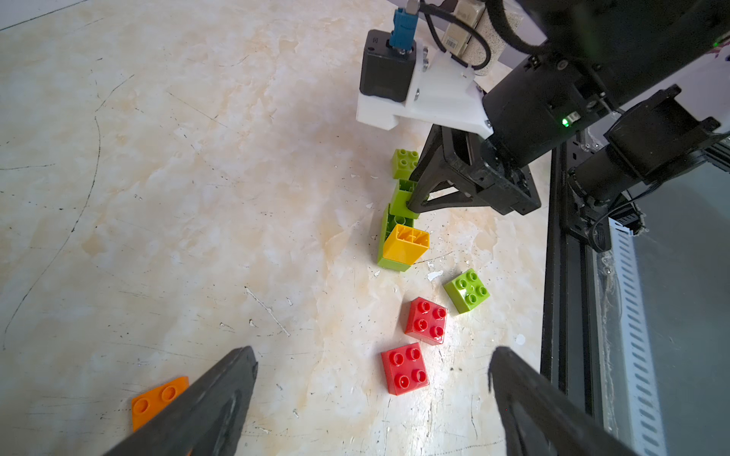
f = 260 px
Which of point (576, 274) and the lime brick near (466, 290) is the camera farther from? Point (576, 274) is deeper.
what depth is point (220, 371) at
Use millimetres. Estimated at 79 millimetres.
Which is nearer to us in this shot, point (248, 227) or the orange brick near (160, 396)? The orange brick near (160, 396).
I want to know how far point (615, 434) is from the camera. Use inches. Depth: 9.8 inches.
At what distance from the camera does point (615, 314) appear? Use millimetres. Point (615, 314) sits about 315 millimetres away.
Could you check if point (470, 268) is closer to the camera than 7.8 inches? No
